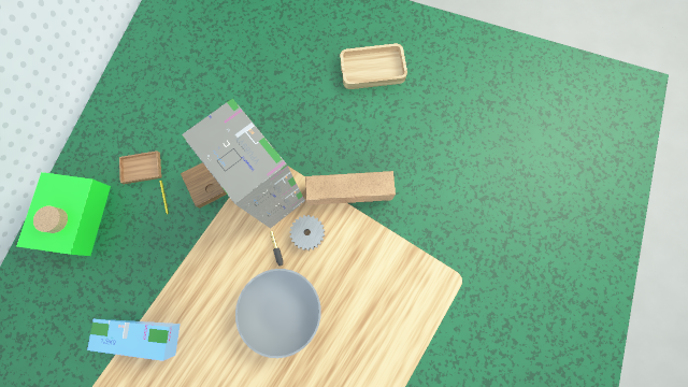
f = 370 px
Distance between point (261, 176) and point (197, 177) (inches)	9.9 in
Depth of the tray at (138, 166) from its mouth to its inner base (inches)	0.3 in
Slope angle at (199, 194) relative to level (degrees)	0 degrees
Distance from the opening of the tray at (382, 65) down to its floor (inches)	0.6 in
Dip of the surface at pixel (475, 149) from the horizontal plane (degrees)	0 degrees
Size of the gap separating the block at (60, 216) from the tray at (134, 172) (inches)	0.9 in
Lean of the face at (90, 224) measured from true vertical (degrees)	0 degrees
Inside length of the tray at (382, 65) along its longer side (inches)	4.1 in
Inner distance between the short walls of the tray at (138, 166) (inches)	2.4 in
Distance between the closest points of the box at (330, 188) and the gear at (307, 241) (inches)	0.7 in
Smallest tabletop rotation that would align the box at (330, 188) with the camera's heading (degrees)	86 degrees
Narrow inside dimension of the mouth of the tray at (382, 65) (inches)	2.4 in
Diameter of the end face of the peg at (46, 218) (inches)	1.5 in
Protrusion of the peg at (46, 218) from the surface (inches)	0.7 in
